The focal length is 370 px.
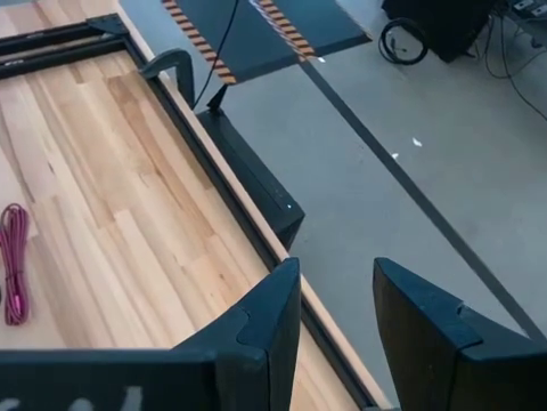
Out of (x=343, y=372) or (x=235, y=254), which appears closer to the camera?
(x=343, y=372)

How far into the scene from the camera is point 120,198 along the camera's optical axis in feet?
1.97

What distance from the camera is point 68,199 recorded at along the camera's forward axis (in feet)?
1.93

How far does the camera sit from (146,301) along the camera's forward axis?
53.0 centimetres

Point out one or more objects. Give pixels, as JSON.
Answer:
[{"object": "magenta cable", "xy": [14, 274]}]

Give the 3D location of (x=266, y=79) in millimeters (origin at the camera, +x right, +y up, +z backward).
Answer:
(-34, 663, -1979)

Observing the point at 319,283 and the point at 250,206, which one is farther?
the point at 319,283

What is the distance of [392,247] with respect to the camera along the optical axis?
1.59m

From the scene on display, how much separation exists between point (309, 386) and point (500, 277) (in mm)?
1466

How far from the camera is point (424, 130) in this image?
1.96 metres

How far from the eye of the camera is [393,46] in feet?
7.29

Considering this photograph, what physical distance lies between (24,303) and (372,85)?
1975 mm

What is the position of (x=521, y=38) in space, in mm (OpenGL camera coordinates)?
(1779, 1200, -2525)

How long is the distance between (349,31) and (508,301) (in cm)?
176.6

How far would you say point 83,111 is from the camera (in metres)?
0.67

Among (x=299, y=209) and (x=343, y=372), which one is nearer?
(x=343, y=372)

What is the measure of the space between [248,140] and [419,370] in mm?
1731

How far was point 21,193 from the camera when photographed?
1.913 ft
